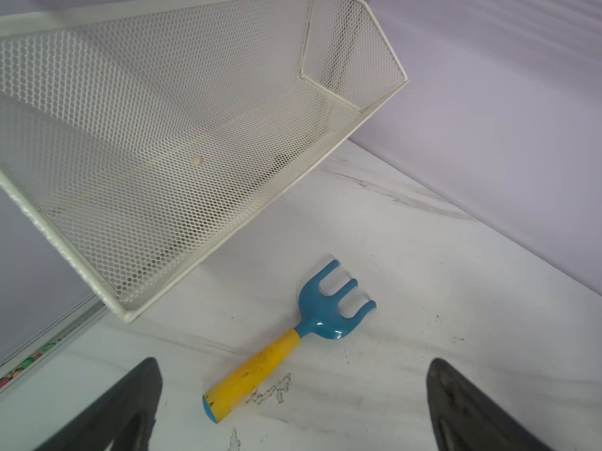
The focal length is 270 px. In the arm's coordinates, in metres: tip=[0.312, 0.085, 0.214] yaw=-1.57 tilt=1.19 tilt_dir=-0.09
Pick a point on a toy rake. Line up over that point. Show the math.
Toy rake: pixel (286, 347)
Spot straight below the gripper: (253, 429)
Error right in the picture ≈ 0.025 m
Error up in the picture ≈ 0.061 m
Picture right, in the arm's axes = (cos(yaw), sin(yaw)) = (cos(-1.57), sin(-1.57)) = (0.001, -1.000)
Picture up, in the arm's axes = (-sin(yaw), cos(yaw)) = (1.000, 0.001)
Move = error right × picture right + error up × picture up = 0.025 × (0.001, -1.000) + 0.061 × (1.000, 0.001) = (0.061, -0.025) m
New position = tip + move = (0.312, 0.085) + (0.061, -0.025) = (0.373, 0.060) m
Length of the move = √(0.061² + (-0.025)²) = 0.066 m
Lined up before the move (within 0.02 m)? 0.066 ≥ 0.02, so no
